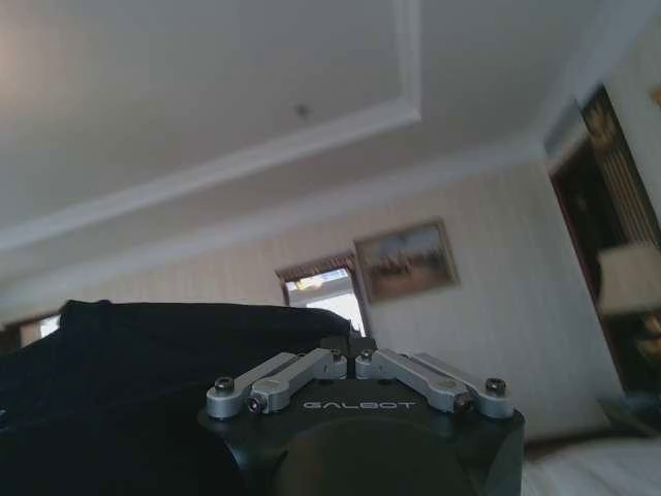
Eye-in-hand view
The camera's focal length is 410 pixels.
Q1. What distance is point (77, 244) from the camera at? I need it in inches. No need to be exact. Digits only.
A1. 141

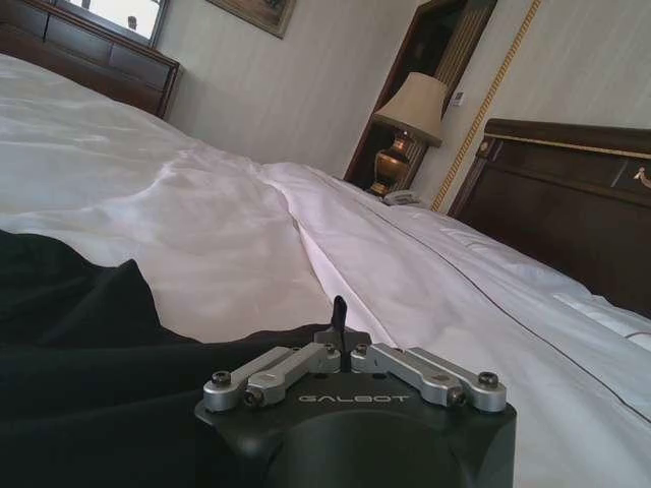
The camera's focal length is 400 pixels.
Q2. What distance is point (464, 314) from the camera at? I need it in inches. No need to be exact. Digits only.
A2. 16

